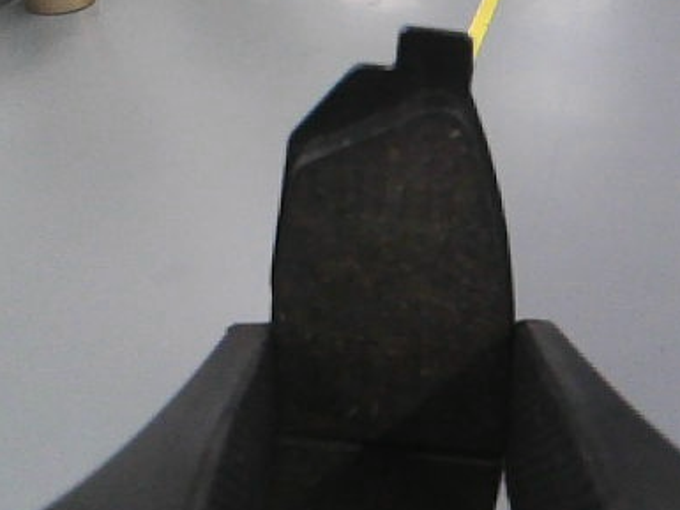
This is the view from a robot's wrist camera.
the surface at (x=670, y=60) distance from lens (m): 2.52
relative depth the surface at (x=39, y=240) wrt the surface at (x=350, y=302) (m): 1.83
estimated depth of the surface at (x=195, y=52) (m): 2.73
